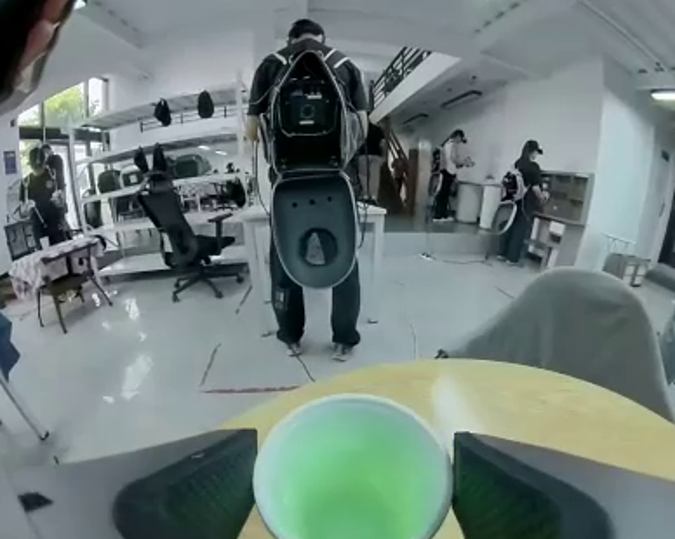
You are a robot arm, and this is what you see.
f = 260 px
point 441,219 camera depth (metres) ... 4.6
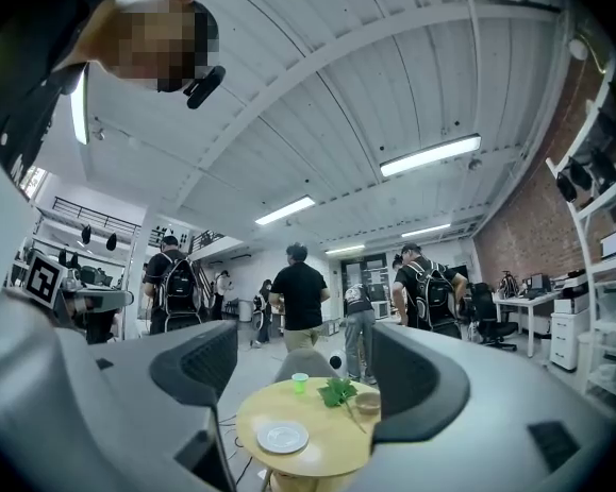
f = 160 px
point 167,187 camera depth (metres) ... 2.3
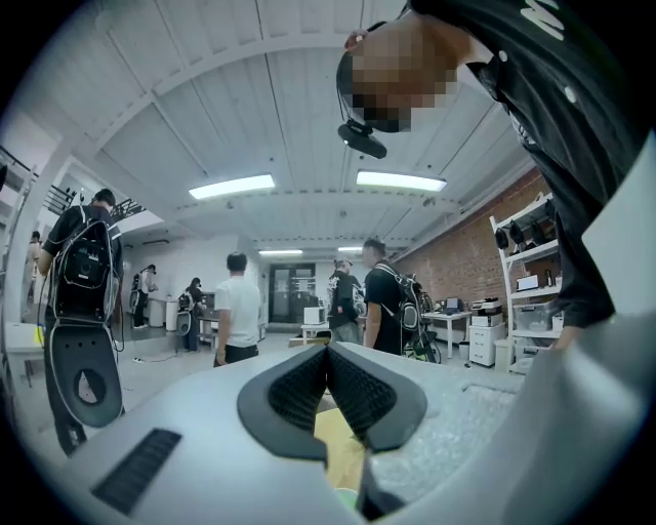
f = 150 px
point 440,314 camera depth (metres) ... 2.6
